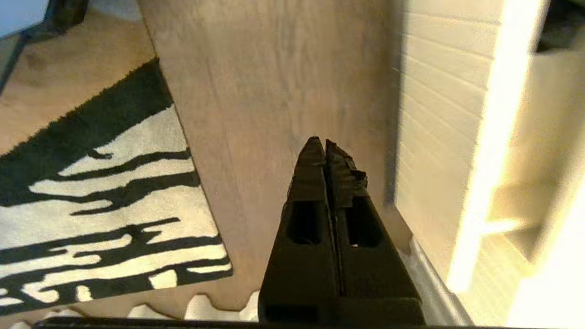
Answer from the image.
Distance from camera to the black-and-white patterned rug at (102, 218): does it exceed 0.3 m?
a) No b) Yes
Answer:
b
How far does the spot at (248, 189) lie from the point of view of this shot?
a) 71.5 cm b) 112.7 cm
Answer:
a
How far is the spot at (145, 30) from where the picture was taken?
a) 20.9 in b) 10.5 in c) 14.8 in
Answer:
a
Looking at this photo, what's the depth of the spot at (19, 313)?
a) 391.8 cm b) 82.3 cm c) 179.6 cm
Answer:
b
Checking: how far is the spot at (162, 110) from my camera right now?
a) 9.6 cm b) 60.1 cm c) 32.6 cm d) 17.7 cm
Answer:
b
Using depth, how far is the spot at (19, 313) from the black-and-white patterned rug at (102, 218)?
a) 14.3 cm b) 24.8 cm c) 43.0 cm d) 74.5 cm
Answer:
c
